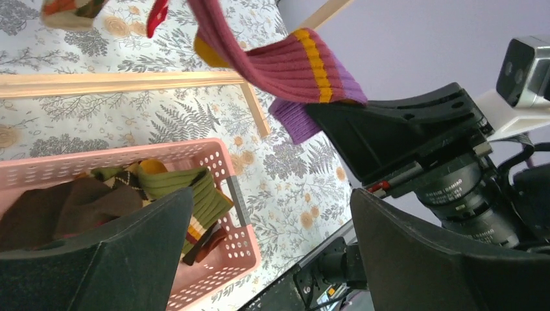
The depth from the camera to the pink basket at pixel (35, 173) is 12 inches.
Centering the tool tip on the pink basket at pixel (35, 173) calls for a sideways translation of 10 inches left.
